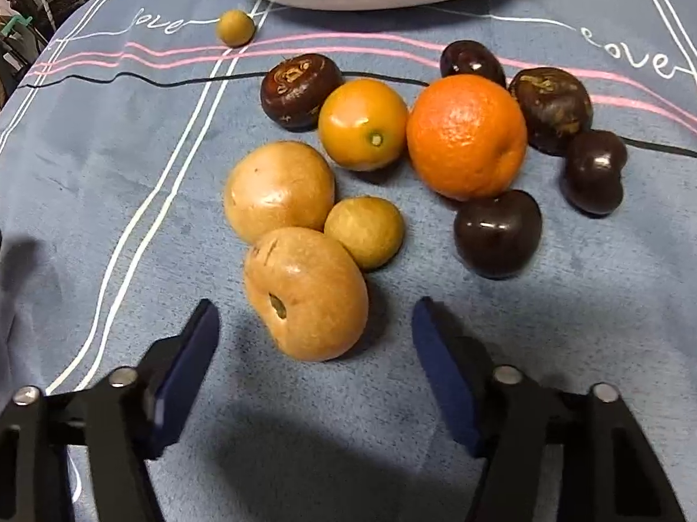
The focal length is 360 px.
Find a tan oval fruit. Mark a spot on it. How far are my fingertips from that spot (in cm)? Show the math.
Where the fingertips would meet: at (320, 311), depth ≈ 12.9 cm
Tan oval fruit: at (303, 283), depth ≈ 10.2 cm
Ahead = object depth - fingertip depth = 10.2 - 12.9 = -2.7 cm
Right of the fingertips ≈ -0.5 cm
Down from the fingertips ≈ -1.6 cm
Total distance = √(ahead² + right² + down²) = √((-2.7)² + (-0.5)² + (-1.6)²) = 3.2 cm
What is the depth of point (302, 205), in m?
0.13
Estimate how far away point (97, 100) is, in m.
0.25
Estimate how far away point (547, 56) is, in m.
0.15
